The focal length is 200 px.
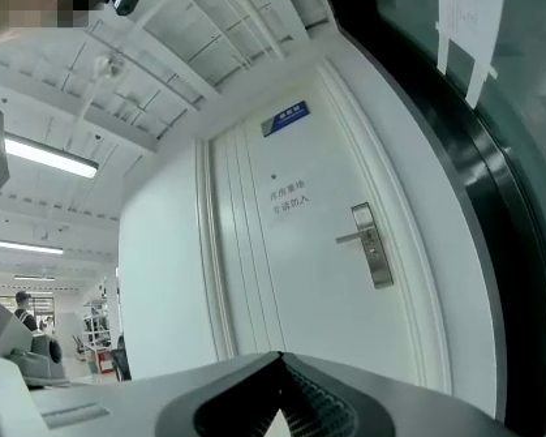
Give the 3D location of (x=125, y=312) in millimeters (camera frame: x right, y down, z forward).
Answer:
(-1510, 872, 1597)

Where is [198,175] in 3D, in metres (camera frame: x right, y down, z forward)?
(-0.497, -0.297, 1.311)

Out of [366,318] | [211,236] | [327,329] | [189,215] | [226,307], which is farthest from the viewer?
[189,215]

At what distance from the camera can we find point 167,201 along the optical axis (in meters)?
1.502

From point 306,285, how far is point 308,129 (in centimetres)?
78.1

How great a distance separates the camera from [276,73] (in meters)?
1.252

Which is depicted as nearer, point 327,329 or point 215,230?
point 327,329

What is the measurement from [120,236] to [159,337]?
1365 mm

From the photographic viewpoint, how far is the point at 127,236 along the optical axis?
1.856 meters

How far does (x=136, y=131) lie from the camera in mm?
1794

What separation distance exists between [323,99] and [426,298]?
3.508ft

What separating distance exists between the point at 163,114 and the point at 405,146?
206.5cm

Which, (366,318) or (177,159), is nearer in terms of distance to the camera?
(366,318)

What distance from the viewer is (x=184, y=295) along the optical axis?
1133mm

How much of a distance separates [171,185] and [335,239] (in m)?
1.356

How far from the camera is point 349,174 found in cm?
82.5

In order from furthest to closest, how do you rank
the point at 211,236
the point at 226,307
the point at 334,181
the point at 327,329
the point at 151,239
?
1. the point at 151,239
2. the point at 211,236
3. the point at 226,307
4. the point at 334,181
5. the point at 327,329

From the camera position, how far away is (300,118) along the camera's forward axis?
1.060 metres

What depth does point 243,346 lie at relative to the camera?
0.875m

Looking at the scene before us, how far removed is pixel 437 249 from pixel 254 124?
3.911 ft

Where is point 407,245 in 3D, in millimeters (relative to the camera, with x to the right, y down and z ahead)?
(466, 81, 593)

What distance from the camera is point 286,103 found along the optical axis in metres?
1.149

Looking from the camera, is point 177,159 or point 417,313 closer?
point 417,313
